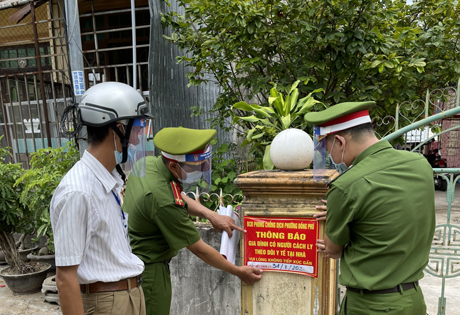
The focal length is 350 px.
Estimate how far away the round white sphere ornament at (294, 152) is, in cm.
228.7
